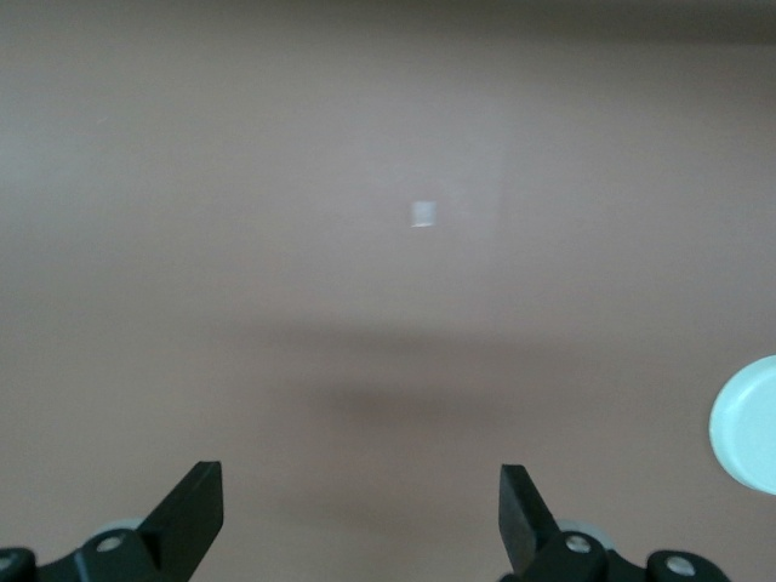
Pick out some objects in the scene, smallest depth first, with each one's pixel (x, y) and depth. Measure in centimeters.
light blue round plate: [742, 421], 55.5 cm
small white square: [423, 212], 57.2 cm

